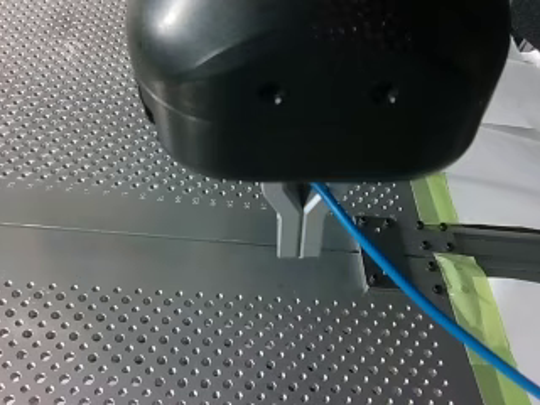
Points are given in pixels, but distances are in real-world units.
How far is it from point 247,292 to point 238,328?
0.041m

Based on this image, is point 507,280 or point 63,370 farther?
point 507,280

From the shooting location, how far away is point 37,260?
503 millimetres

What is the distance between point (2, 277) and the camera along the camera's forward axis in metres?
0.485

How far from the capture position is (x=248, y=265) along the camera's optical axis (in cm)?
54.3

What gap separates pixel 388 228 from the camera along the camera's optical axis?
60.7cm

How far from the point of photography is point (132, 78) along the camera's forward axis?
71.2 centimetres

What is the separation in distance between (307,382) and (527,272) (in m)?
0.313

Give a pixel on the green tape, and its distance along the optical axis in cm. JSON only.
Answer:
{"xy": [458, 279], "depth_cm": 57.7}

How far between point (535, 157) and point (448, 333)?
36.0 centimetres

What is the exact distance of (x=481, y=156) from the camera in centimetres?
73.6

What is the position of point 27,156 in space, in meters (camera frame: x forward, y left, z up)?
(0.590, 0.279, 0.053)

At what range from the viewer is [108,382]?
17.38 inches

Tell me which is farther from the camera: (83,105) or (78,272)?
(83,105)

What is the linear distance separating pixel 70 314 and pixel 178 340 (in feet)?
0.337

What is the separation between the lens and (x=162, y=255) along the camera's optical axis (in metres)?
0.533

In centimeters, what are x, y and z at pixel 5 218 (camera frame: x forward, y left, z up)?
(52.9, 27.3, -1.7)

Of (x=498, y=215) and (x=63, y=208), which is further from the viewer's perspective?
(x=498, y=215)
